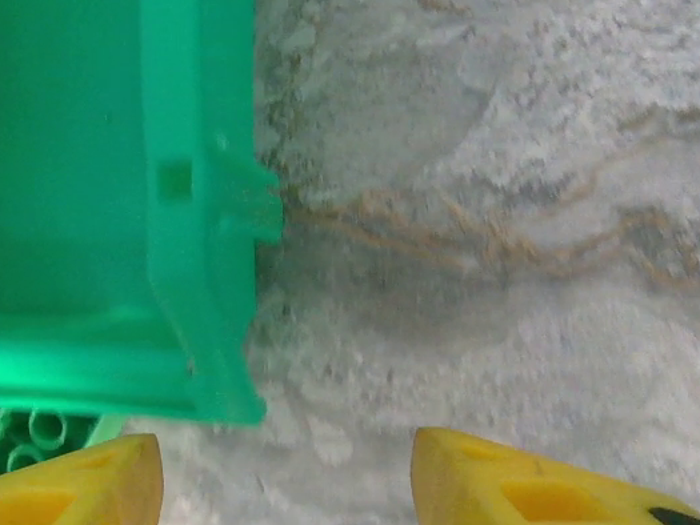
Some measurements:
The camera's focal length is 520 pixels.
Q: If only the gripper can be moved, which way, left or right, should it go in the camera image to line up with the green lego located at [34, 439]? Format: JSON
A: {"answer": "left"}
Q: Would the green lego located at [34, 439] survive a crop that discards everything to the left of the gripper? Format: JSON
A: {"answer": "no"}
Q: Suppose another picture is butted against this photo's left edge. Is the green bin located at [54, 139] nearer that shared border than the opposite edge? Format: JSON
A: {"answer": "yes"}
